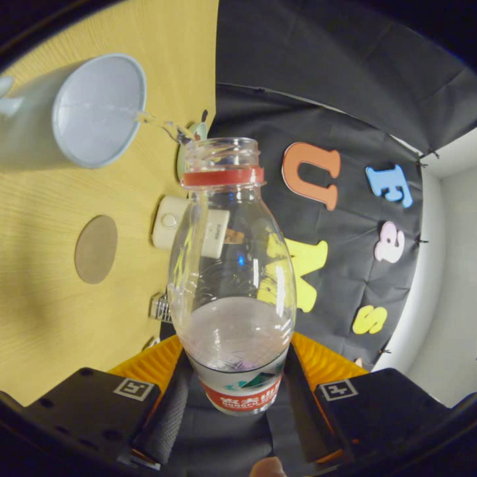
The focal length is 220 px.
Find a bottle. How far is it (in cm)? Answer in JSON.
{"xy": [230, 292], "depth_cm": 8.4}
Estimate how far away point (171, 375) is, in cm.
8.5
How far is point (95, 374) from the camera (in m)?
0.06
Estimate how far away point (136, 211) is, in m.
0.36
